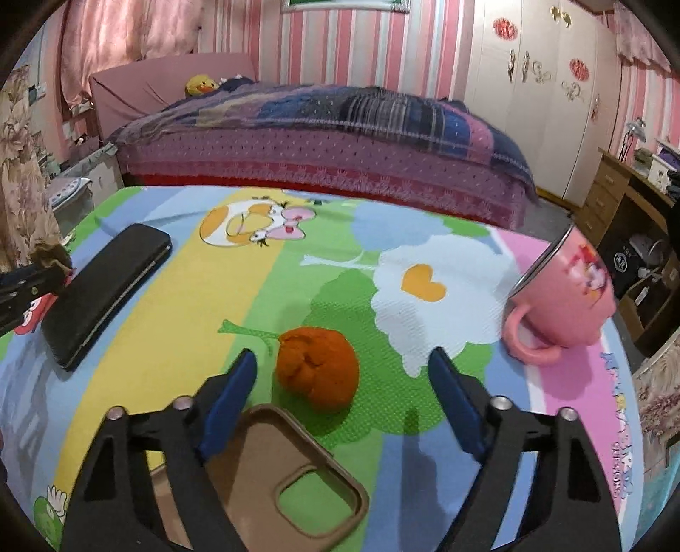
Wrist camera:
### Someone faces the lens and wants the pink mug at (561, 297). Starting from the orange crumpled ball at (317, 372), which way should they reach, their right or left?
left

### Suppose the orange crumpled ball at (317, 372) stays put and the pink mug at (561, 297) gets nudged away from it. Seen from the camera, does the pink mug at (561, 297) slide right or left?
right

